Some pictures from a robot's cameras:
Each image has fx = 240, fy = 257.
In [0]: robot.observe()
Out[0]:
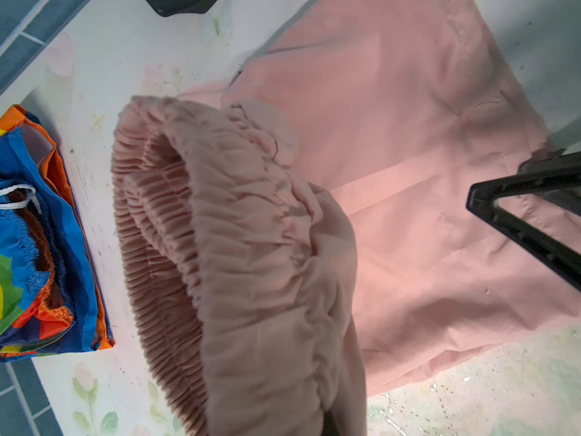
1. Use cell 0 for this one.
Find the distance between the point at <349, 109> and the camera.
23.3 cm
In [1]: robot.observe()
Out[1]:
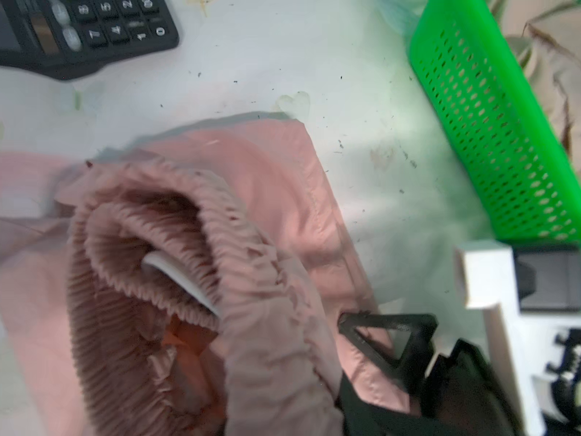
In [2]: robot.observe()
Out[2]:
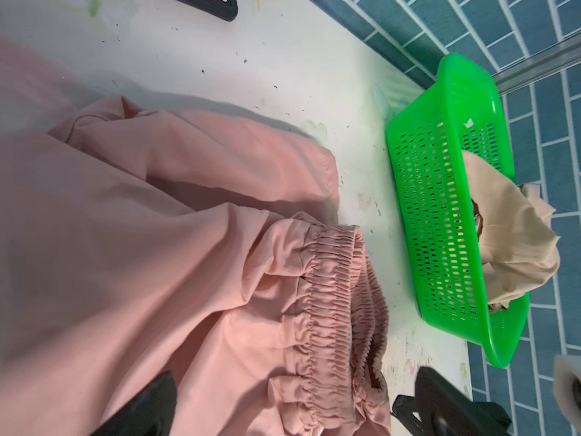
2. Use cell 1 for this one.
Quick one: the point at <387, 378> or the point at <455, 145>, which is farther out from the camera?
The point at <455, 145>
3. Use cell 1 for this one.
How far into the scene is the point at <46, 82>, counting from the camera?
22.1 cm
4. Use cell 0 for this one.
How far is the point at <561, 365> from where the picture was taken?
20.0 cm
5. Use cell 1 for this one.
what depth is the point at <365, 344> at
18.9 cm
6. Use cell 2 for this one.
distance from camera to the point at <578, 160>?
43.2 cm
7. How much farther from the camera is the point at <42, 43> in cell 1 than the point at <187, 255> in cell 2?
6.3 cm
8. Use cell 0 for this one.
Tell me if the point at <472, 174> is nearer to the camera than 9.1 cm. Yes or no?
No
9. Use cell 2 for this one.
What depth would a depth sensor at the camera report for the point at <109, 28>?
17.1 cm
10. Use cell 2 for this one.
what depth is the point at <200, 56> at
20.7 cm
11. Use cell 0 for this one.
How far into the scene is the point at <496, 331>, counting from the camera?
20.9 cm
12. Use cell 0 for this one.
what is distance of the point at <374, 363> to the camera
24.0 cm
